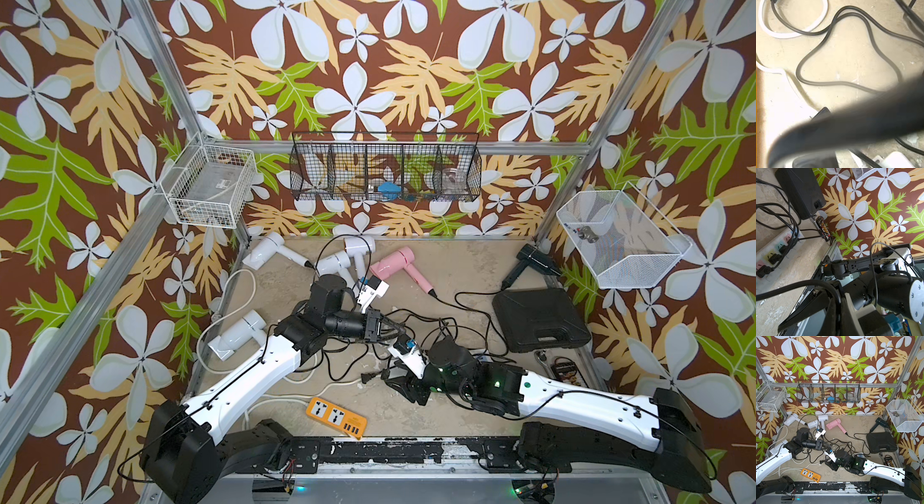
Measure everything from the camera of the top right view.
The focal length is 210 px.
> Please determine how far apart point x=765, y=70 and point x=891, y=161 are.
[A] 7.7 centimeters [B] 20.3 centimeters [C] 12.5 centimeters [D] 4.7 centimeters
B
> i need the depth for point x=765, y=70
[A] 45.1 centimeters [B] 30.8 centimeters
B
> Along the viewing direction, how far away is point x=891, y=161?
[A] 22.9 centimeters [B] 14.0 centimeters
A
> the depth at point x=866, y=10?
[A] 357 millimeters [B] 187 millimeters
A
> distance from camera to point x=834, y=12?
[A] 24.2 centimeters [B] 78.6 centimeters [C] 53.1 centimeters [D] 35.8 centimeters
D
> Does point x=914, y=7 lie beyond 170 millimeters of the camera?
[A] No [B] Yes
B
